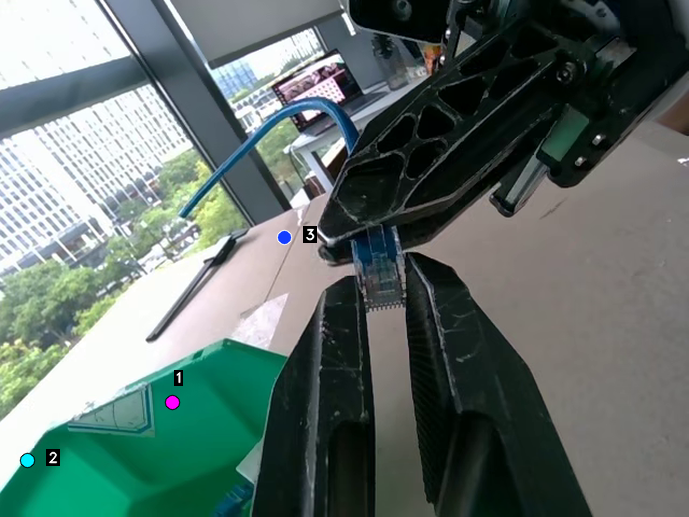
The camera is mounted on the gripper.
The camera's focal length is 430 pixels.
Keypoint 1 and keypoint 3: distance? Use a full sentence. A straight line from keypoint 1 to keypoint 3 would be 0.361 metres long.
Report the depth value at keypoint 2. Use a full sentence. In this image, the depth of keypoint 2 is roughly 0.237 metres.
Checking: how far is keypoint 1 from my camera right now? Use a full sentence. Measured from the camera, keypoint 1 is 0.245 metres away.
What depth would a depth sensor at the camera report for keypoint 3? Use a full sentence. Looking through the camera, keypoint 3 is about 0.587 metres away.
